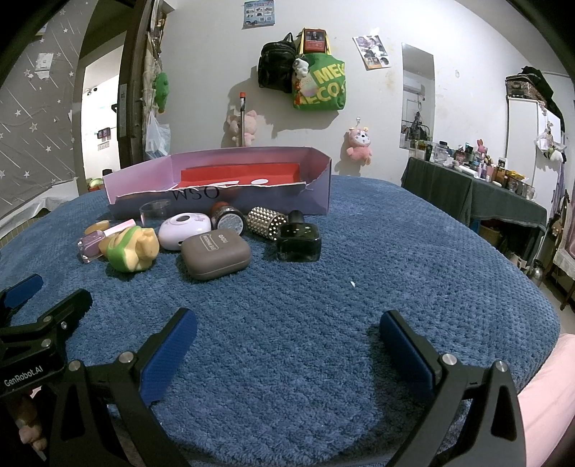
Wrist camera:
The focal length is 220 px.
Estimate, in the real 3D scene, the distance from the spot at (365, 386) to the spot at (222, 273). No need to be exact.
11 cm
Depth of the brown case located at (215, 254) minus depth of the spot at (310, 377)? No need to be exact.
6 cm
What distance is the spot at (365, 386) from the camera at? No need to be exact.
8 cm
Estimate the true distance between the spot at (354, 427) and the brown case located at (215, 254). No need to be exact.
13 cm
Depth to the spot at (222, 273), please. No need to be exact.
15 cm
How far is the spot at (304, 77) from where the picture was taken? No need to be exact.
96 cm
